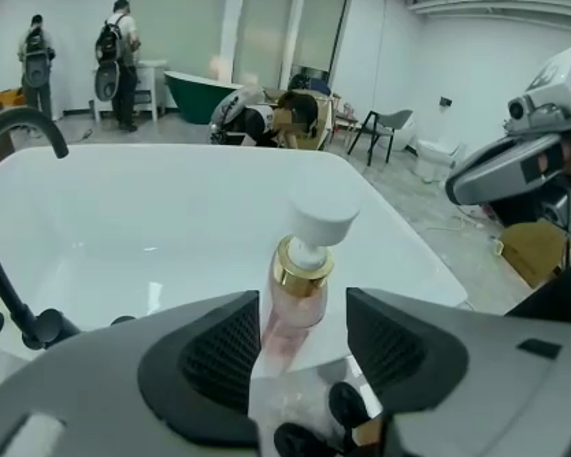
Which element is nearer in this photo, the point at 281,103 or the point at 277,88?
the point at 281,103

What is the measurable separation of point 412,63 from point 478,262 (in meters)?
3.55

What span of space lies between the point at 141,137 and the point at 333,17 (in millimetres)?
3393

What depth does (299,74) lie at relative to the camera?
2.75 m

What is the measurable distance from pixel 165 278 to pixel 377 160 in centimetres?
258.8

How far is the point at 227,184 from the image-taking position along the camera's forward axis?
31.89 inches

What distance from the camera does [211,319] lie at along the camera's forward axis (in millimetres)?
74

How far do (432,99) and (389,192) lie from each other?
220.0 centimetres

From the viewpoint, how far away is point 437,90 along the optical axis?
7.479 ft

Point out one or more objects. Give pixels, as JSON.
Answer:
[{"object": "bottle", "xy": [301, 274]}]

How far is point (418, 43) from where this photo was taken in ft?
7.56

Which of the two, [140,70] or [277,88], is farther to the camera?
[277,88]

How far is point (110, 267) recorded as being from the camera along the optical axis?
75.7cm

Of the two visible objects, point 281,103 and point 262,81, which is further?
point 262,81

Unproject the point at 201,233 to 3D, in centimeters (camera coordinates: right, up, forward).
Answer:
(-37.1, -2.8, 89.7)

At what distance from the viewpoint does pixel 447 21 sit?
1639mm

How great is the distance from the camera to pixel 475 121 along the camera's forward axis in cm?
183.1

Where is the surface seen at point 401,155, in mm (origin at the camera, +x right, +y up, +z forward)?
(1810, 1089, 2768)
